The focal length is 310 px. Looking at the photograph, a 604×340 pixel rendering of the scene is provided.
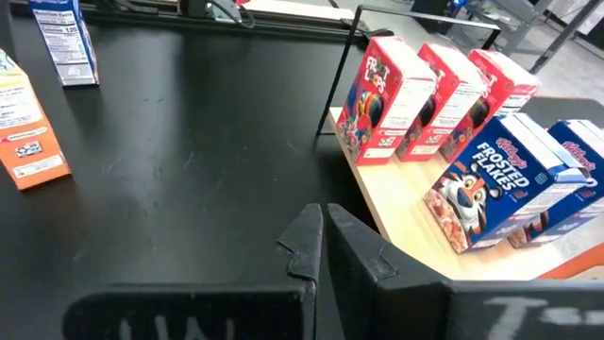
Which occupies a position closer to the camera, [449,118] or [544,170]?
[544,170]

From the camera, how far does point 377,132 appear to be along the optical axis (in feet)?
1.044

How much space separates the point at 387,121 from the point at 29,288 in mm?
344

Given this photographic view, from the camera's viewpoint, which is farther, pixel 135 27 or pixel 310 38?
pixel 310 38

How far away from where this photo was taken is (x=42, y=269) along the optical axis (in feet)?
0.840

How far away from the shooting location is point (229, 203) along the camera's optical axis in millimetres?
340

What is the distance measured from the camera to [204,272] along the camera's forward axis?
28.5cm

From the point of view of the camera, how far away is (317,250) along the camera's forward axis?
7.2cm

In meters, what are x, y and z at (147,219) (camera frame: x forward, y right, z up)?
(0.306, -0.152, -0.051)

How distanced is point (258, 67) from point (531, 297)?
54.5cm

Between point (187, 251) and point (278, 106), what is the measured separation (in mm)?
263

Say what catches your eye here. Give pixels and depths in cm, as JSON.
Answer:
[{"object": "blue box", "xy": [64, 42], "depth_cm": 36.3}]

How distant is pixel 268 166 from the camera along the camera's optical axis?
0.389m

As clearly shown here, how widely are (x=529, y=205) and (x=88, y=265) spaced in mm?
373

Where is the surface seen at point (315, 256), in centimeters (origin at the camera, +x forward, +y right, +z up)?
(6.9, 0.3, -2.0)

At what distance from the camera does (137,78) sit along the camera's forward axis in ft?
1.456

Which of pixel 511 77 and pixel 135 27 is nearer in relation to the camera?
pixel 511 77

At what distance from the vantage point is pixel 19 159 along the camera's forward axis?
266 millimetres
